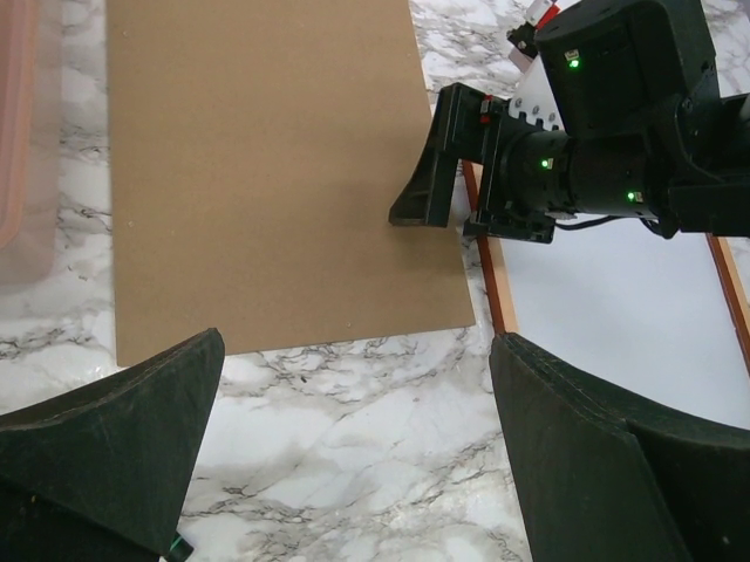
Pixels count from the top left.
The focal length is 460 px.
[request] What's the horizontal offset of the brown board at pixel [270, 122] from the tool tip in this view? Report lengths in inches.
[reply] Left by 3.7 in.
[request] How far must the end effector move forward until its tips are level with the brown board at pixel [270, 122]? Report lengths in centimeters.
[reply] 31.1 cm.
